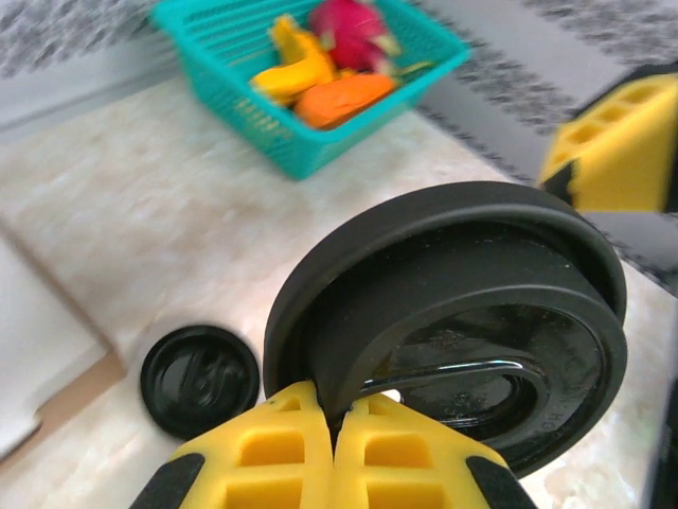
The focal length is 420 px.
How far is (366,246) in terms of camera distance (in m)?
0.075

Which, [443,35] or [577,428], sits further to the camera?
[443,35]

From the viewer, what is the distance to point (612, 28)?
50.9 cm

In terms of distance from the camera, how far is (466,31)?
24.15 inches

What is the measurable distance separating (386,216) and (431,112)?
707 millimetres

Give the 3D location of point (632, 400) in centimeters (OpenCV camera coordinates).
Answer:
(32.7, 15.5, 44.8)

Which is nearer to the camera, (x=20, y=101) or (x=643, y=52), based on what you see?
(x=20, y=101)

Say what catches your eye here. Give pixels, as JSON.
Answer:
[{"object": "lid", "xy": [455, 318]}]

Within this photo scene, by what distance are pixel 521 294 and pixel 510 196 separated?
0.72 inches

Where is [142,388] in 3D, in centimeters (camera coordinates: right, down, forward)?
(-13.6, 9.3, 29.6)

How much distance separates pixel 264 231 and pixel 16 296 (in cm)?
22.3

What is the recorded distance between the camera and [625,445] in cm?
41.5

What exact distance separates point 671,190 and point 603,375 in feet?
0.424

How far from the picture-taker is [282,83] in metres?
0.476

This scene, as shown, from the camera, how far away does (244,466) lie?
0.221ft

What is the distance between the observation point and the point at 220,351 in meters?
0.341

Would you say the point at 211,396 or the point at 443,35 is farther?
the point at 443,35

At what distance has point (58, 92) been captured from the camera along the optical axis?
1.580 ft
